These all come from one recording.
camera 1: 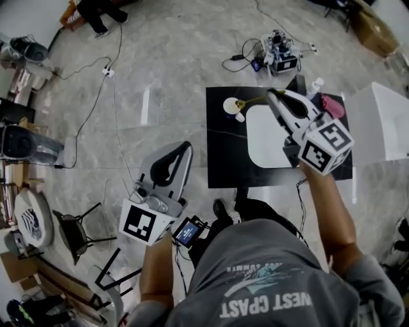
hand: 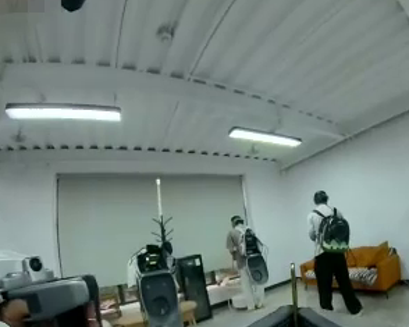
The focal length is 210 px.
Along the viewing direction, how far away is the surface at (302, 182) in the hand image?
4.18 metres
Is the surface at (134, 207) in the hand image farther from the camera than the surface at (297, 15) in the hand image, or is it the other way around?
the surface at (134, 207) in the hand image
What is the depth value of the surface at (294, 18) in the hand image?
1.54 metres
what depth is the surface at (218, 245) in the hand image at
4.01 metres
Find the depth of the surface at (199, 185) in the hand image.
4.33 metres
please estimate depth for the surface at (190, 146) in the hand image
3.97 metres
